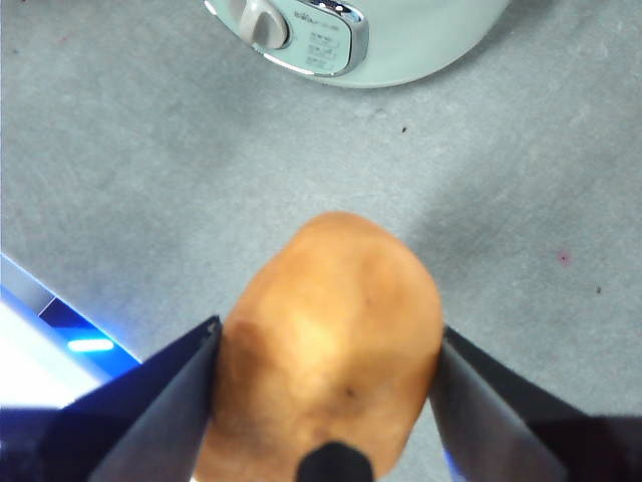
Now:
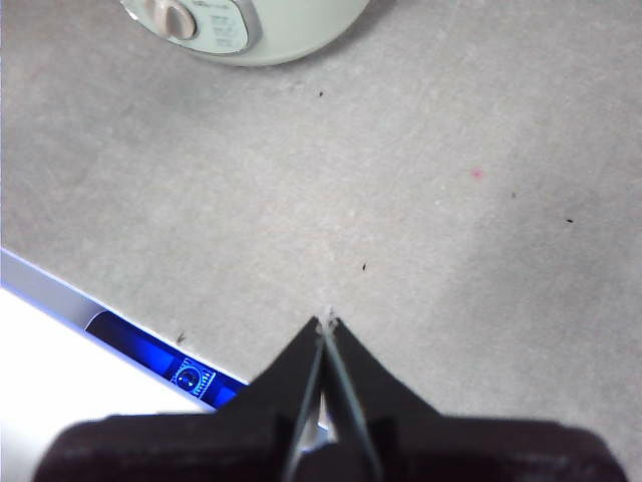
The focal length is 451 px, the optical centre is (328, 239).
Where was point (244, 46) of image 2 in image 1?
[339, 71]
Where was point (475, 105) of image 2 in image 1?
[577, 177]
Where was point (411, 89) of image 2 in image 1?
[508, 144]
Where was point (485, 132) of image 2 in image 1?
[581, 210]
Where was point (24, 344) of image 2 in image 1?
[15, 372]
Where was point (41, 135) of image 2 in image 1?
[65, 118]
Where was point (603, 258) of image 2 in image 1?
out of view
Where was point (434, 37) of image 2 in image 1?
[545, 85]
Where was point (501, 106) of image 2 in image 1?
[604, 184]
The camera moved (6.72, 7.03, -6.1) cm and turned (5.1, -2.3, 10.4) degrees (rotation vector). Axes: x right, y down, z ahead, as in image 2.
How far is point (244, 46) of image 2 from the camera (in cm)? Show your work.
In image 1: (339, 71)
Lens distortion: small
Corrected for the turn = (339, 71) rotated by (-5.1, 2.3, -10.4) degrees = (330, 114)
Disparity in x = 330 - 244 = 86 px
Pixels from centre = 330 - 328 = 2 px
Depth = (focal length × move right - pixels from centre × move ahead) / disparity = (451 × 6.72 - 2 × (-6.1)) / 86 = (3030.72 - (-12.2)) / 86 = 3042.92 / 86 = 35.4 cm
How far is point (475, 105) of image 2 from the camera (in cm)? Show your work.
In image 1: (577, 177)
Lens distortion: small
Corrected for the turn = (577, 177) rotated by (-5.1, 2.3, -10.4) degrees = (586, 171)
Disparity in x = 586 - 475 = 111 px
Pixels from centre = 586 - 328 = 258 px
Depth = (focal length × move right - pixels from centre × move ahead) / disparity = (451 × 6.72 - 258 × (-6.1)) / 111 = (3030.72 - (-1573.8)) / 111 = 4604.52 / 111 = 41.5 cm
